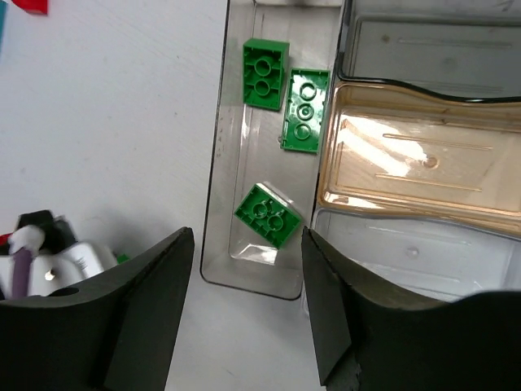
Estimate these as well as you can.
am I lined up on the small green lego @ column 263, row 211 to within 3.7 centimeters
no
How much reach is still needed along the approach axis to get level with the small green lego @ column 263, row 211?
7.8 centimeters
